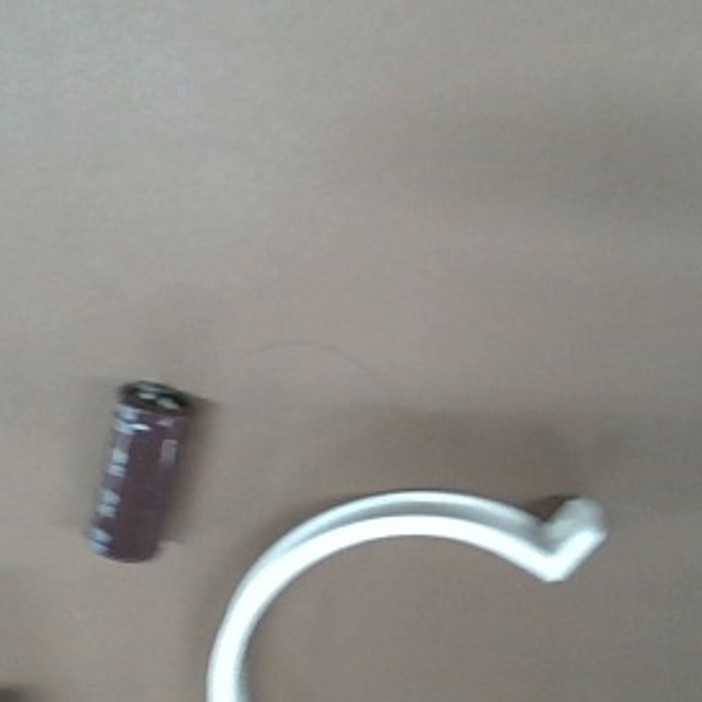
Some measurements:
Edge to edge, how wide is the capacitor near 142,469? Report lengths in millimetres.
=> 27
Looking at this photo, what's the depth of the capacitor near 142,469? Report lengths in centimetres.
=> 36.3
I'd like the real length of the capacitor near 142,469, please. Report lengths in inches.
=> 2.7
